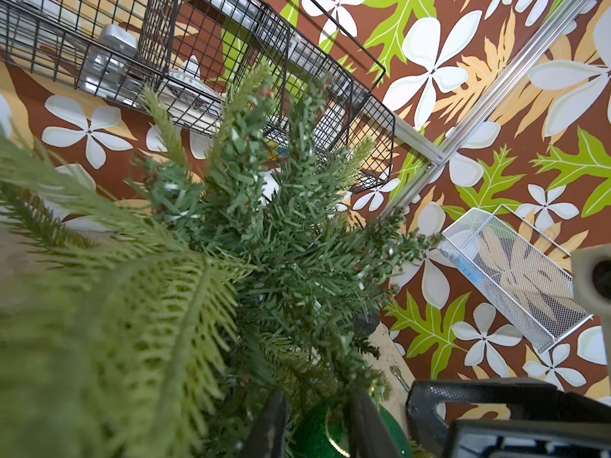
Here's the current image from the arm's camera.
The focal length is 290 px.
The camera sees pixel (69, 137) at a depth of 406 mm.
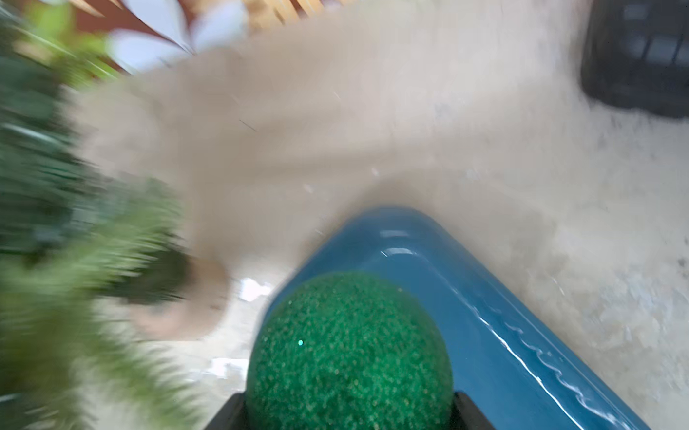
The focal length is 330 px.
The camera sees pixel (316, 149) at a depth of 356 mm.
